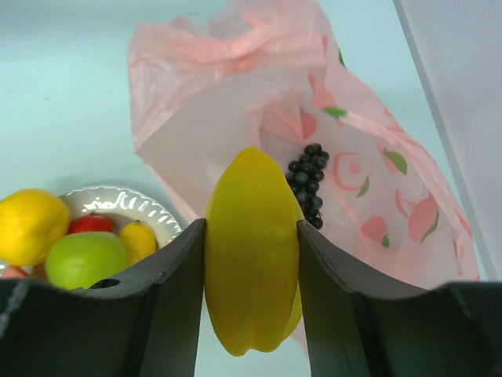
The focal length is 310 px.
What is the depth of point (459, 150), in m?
0.55
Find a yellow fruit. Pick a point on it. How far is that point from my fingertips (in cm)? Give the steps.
Where the fingertips would meet: at (248, 223), depth: about 14.9 cm
Yellow fruit: at (34, 215), depth: about 29.5 cm
Ahead = object depth - fingertip depth = 29.5 - 14.9 = 14.6 cm
Right of the fingertips: about -20.6 cm
Down from the fingertips: about 0.9 cm
Total distance = sqrt(ahead^2 + right^2 + down^2) = sqrt(14.6^2 + (-20.6)^2 + 0.9^2) = 25.3 cm
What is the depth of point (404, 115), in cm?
54.8
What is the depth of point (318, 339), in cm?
9.7
